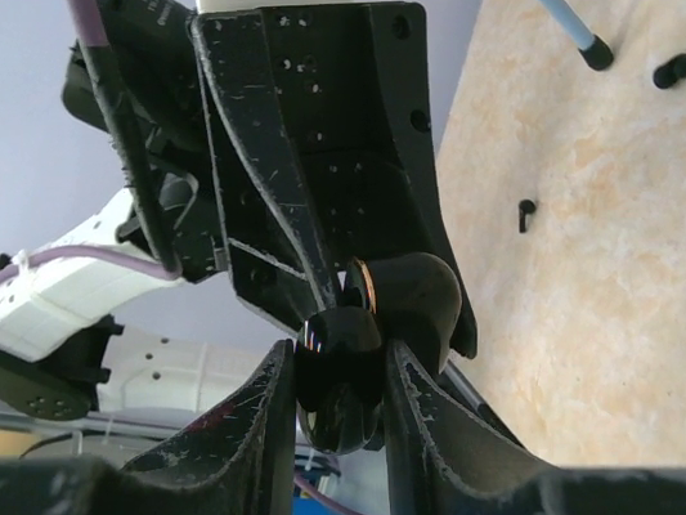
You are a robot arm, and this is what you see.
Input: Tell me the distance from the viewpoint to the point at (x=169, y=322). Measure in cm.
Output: I'd estimate 81.5 centimetres.
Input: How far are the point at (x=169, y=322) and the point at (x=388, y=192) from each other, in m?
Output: About 0.685 metres apart.
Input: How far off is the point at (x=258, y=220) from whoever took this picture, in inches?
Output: The point at (x=258, y=220) sits about 8.0 inches away.
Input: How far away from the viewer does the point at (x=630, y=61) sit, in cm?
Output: The point at (x=630, y=61) sits about 42.3 centimetres away.
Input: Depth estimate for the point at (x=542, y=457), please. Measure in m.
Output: Somewhere near 0.426 metres.
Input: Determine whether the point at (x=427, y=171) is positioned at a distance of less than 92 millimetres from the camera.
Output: No
